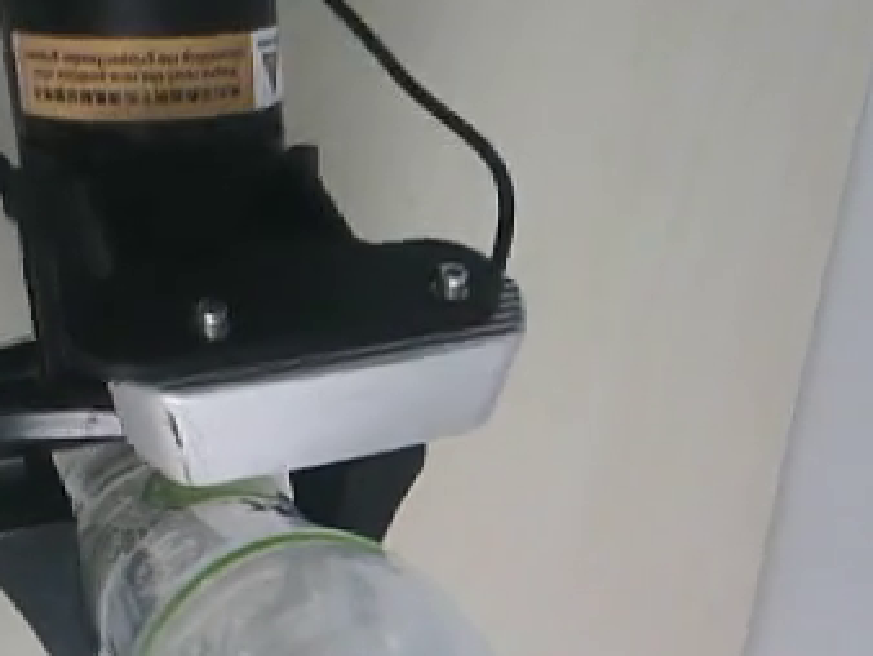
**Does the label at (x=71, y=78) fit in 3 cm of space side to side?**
Yes.

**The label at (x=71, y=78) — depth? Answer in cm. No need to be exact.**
24

